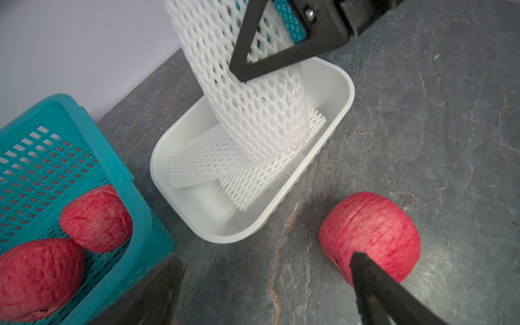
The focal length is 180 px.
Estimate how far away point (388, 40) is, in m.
0.331
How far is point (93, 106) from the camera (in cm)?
37.7
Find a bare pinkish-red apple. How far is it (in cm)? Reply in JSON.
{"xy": [365, 225], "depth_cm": 14.8}
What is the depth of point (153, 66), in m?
0.415
